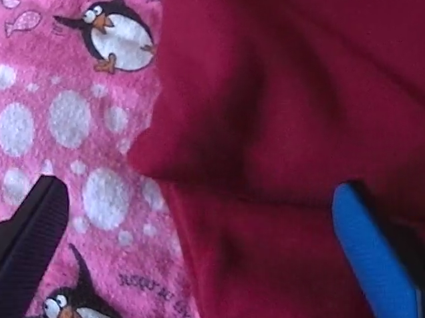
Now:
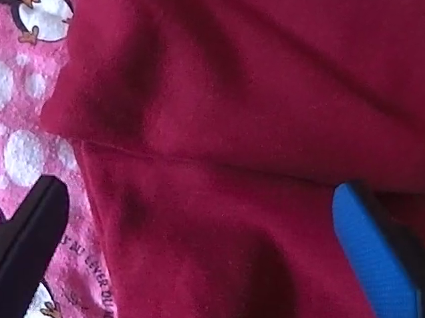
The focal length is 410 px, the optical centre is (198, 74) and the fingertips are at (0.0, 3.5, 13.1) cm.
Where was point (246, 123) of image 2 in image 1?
[345, 159]
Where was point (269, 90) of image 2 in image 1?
[367, 124]
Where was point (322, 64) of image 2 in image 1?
[415, 95]
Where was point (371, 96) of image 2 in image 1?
out of view
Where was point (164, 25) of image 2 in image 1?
[266, 57]
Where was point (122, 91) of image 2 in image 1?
[223, 128]
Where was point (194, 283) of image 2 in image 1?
out of view
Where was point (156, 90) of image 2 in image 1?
[256, 127]
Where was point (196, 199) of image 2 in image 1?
[296, 241]
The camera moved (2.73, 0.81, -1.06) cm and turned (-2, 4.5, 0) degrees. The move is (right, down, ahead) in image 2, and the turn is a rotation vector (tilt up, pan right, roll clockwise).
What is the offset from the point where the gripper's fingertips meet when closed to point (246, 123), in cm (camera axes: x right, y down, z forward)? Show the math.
Match in image 1: (345, 159)
Lens distortion: too large to triangulate
Depth ≈ 15.8 cm
Right of the camera = (x - centre x) · depth / focal length = (246 - 198) · 15.8 / 410 = 1.8 cm
Down from the camera = (y - centre y) · depth / focal length = (123 - 74) · 15.8 / 410 = 1.9 cm
Offset = (right, down, depth) - fingertips = (1.8, 1.9, 15.8) - (0.0, 3.5, 13.1) = (1.8, -1.6, 2.7) cm
Between the fingers? no
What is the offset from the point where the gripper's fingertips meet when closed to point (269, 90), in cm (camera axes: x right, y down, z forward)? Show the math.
Match in image 1: (367, 124)
Lens distortion: too large to triangulate
Depth ≈ 16.7 cm
Right of the camera = (x - centre x) · depth / focal length = (269 - 198) · 16.7 / 410 = 2.9 cm
Down from the camera = (y - centre y) · depth / focal length = (90 - 74) · 16.7 / 410 = 0.7 cm
Offset = (right, down, depth) - fingertips = (2.9, 0.7, 16.7) - (0.0, 3.5, 13.1) = (2.9, -2.8, 3.6) cm
Between the fingers? no
